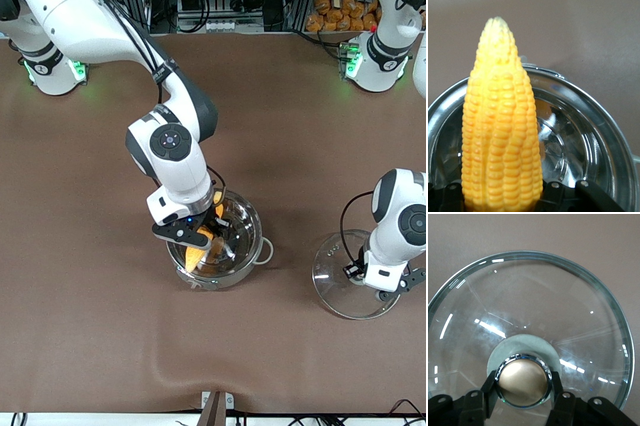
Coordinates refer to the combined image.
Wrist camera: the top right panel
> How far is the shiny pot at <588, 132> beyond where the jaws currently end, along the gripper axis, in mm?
14 mm
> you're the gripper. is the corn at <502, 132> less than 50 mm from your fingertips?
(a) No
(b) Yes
a
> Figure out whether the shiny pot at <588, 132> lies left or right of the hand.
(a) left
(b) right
b
